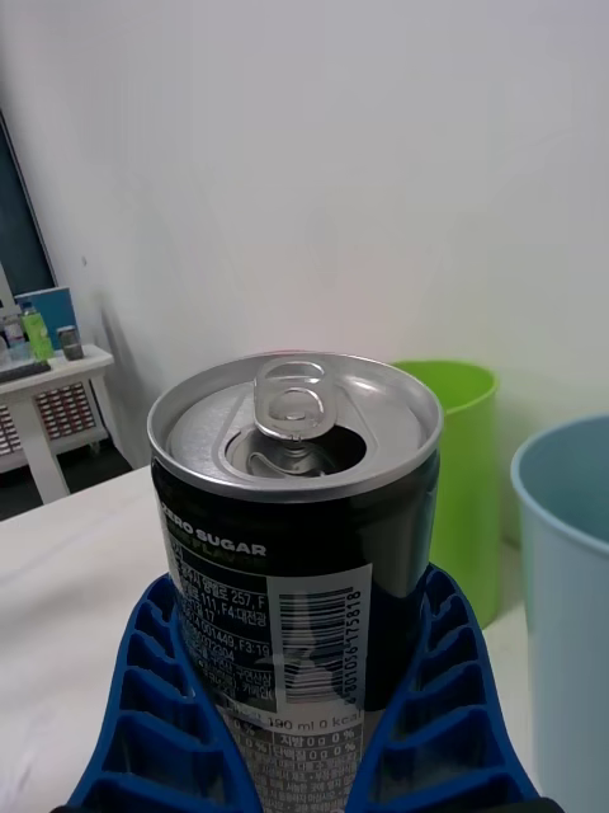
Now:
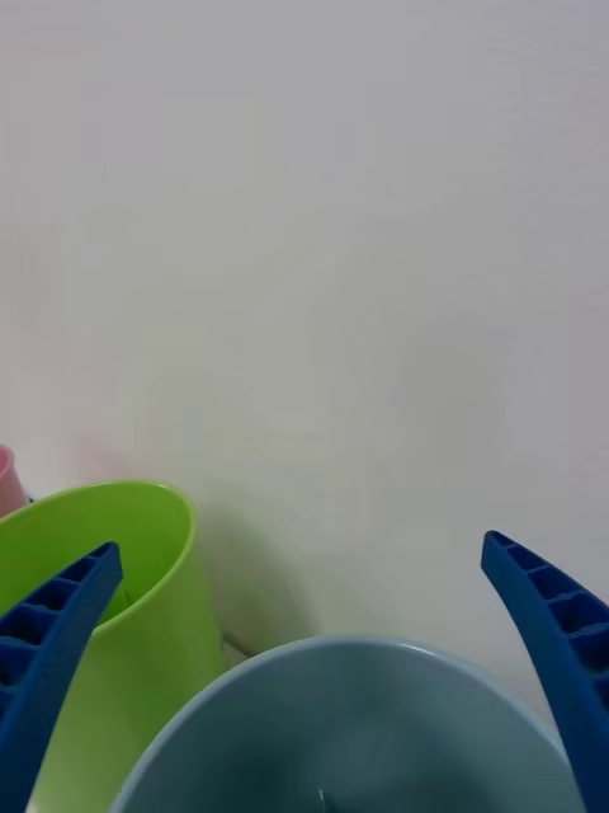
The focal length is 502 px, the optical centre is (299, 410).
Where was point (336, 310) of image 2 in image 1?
out of view
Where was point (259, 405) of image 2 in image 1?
[548, 292]
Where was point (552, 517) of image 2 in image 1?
out of view
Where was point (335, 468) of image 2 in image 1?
out of view
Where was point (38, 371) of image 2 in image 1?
[320, 304]
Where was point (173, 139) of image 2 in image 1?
[503, 88]
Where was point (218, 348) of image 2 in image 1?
[515, 250]
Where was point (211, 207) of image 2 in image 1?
[530, 135]
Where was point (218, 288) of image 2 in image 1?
[525, 200]
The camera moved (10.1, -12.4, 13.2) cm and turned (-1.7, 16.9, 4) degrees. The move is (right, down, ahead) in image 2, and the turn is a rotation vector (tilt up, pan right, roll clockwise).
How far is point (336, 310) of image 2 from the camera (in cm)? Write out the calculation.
In image 1: out of view, so can't triangulate
Estimated depth: about 26.9 cm
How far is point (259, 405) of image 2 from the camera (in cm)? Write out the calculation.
In image 1: (548, 292)
Lens distortion: small
With the camera's turn undone = (548, 292) rotated by (1.7, -16.9, -4) degrees = (376, 277)
Shift in y = 277 - 405 = -128 px
Pixels from centre = 277 - 410 = -133 px
Depth = (focal length * move down - pixels from centre * move ahead) / shift = (502 * (-12.4) - (-133) * 13.2) / (-128) = (-6224.8 - (-1755.6)) / (-128) = -4469.2 / (-128) = 34.9 cm
